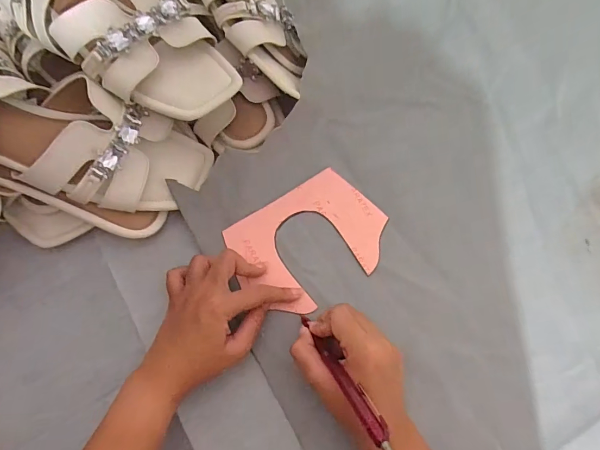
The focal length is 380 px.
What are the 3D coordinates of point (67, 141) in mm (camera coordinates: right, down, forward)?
(-182, -65, 303)

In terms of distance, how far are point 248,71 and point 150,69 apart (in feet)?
0.297

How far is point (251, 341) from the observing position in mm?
329

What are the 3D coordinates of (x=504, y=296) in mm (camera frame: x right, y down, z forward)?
(192, 67, 352)

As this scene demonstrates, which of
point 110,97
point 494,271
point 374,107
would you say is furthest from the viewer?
point 374,107

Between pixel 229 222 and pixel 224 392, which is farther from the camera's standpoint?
pixel 229 222

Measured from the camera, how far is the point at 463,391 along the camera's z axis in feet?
1.089

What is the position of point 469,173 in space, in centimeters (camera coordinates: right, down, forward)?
(17.0, -5.1, 37.6)

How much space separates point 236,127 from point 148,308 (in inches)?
7.43

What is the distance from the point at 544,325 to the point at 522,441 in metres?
0.102

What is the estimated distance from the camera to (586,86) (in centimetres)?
39.2

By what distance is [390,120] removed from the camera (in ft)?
1.285

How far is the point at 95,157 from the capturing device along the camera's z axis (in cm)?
31.7

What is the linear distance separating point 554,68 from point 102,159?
1.482 ft

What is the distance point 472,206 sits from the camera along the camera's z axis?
1.213ft

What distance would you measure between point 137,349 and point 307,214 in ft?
0.647

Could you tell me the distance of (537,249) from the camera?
36.0 cm

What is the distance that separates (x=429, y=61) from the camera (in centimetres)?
40.3

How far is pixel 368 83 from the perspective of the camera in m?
0.398

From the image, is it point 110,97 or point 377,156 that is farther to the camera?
point 377,156

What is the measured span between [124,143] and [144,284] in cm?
13.0

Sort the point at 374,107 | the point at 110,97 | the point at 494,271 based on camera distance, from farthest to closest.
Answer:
the point at 374,107, the point at 494,271, the point at 110,97

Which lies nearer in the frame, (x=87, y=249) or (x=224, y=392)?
(x=224, y=392)
